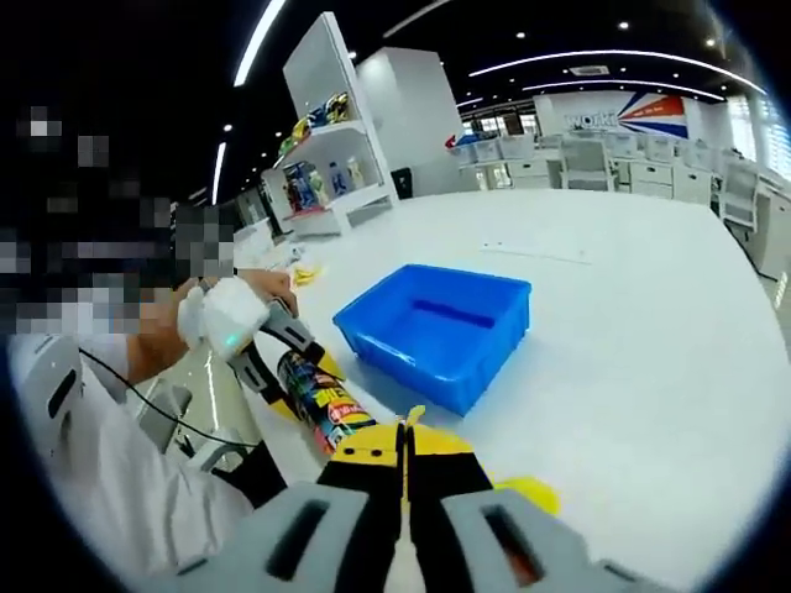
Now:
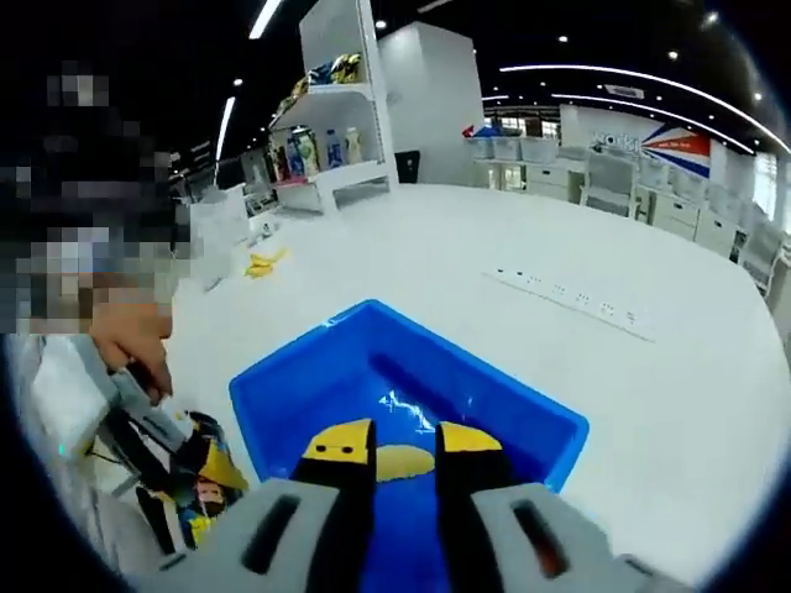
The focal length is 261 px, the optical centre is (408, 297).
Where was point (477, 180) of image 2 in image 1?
[467, 185]
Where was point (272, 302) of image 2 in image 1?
[327, 295]
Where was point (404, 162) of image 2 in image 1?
[398, 180]
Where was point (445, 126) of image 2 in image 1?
[428, 140]
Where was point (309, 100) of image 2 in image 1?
[311, 141]
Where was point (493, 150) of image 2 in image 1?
[476, 154]
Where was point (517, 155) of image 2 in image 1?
[498, 155]
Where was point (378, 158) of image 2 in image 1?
[378, 181]
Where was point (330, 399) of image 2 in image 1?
[392, 328]
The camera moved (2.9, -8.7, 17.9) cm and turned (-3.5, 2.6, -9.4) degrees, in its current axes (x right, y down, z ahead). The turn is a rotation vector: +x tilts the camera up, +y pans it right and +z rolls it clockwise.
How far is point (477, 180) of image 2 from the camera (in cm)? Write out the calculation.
In image 1: (467, 185)
Lens distortion: too large to triangulate
Depth ≈ 248.3 cm
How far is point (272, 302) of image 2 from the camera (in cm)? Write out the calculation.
In image 1: (327, 295)
Lens distortion: too large to triangulate
Depth ≈ 43.7 cm
